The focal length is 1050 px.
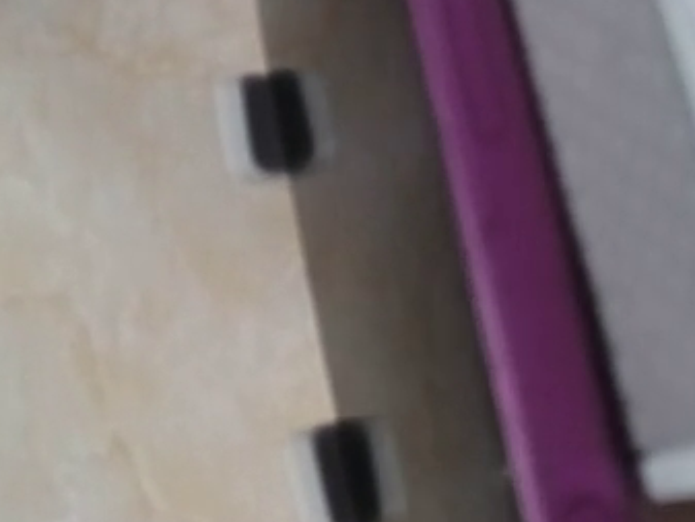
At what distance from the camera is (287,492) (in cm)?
16.4

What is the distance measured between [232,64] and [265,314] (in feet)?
0.139

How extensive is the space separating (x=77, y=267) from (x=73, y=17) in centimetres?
5.0

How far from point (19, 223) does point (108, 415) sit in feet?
0.158

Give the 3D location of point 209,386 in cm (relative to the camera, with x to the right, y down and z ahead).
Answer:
(-2.3, 2.1, 17.6)

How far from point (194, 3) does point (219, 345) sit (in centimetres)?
6.0

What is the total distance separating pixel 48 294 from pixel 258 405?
0.202 feet

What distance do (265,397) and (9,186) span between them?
0.085 metres

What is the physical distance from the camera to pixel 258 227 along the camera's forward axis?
0.170 m

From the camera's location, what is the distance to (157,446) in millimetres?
184

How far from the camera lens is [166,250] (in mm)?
184

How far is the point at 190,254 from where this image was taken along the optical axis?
0.180 meters

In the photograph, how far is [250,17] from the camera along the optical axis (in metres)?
0.173

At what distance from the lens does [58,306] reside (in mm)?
204

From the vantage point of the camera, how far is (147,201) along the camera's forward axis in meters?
0.188

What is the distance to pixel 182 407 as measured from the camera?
18.0 centimetres

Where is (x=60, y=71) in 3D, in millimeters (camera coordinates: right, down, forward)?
(-58, -38, 207)

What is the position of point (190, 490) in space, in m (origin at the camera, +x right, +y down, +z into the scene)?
(-0.027, 0.039, 0.179)
